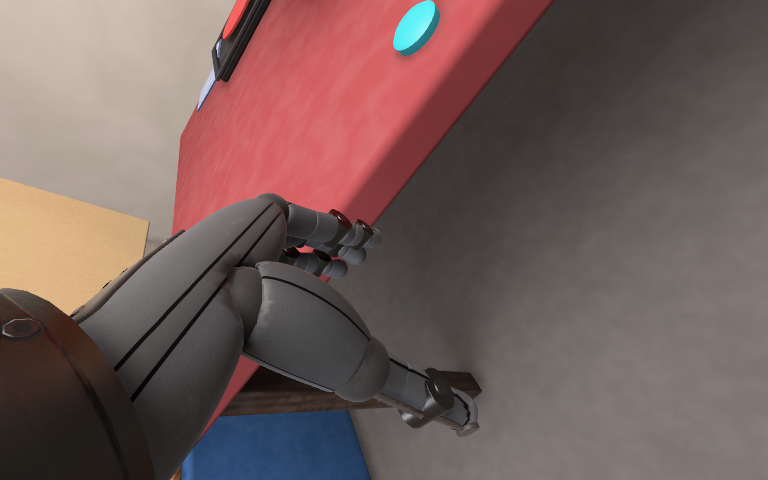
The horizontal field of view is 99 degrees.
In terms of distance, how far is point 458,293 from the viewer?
3.404 feet

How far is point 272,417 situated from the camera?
3.238 feet

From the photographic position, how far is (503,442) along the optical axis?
81.8 centimetres

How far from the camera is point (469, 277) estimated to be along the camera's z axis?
1.03 m

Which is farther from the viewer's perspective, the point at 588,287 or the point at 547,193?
the point at 547,193

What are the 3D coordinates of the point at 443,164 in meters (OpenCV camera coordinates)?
(0.228, -0.290, 1.256)

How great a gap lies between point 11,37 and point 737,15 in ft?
8.59

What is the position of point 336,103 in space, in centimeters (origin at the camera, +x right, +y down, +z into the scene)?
(-5.0, -14.3, 34.2)

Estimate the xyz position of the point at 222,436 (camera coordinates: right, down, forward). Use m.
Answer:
(-0.423, 0.515, 0.858)

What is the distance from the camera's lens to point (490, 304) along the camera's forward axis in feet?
3.12

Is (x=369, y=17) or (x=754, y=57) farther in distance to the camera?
(x=754, y=57)

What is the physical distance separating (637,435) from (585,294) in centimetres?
29.4

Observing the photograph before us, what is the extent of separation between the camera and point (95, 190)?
1.98 metres

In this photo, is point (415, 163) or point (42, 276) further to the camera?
point (42, 276)

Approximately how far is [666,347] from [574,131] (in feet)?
1.95

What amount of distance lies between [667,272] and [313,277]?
2.876 feet

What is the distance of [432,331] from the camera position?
1.06 meters

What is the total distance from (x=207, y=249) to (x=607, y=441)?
2.935 ft

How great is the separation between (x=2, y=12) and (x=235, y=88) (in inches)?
64.60

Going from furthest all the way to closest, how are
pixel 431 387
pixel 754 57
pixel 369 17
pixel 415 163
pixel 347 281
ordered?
pixel 347 281 > pixel 754 57 > pixel 369 17 > pixel 415 163 > pixel 431 387

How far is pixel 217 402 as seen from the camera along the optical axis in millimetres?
65

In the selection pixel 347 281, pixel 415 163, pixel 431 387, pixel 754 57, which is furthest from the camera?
pixel 347 281

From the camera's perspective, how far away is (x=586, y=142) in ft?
2.96
